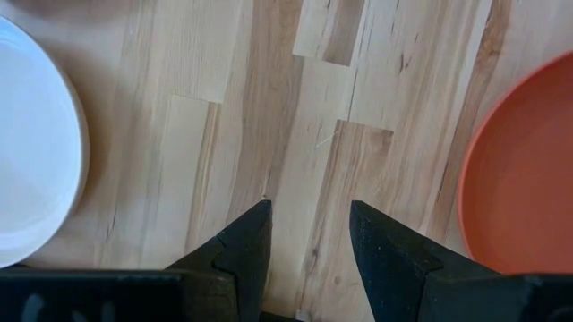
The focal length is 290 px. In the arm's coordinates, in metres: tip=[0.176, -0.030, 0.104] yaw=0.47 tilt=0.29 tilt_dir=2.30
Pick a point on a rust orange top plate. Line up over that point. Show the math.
Rust orange top plate: pixel (516, 180)
Spot straight below the gripper: (313, 178)
Error right in the image ≈ 0.147 m
Error up in the image ≈ 0.000 m
Image right, in the arm's axes = (cos(yaw), sin(yaw)) = (cos(0.47), sin(0.47)) = (0.892, 0.453)
Image up, in the arm's axes = (-sin(yaw), cos(yaw)) = (-0.453, 0.892)
Move = error right × image right + error up × image up = 0.147 × (0.892, 0.453) + 0.000 × (-0.453, 0.892) = (0.131, 0.067) m
Goal = tip + move = (0.176, -0.030) + (0.131, 0.067) = (0.307, 0.037) m
Length of the move = √(0.131² + 0.067²) = 0.147 m
Already lined up (within 0.02 m)? 0.147 ≥ 0.02, so no
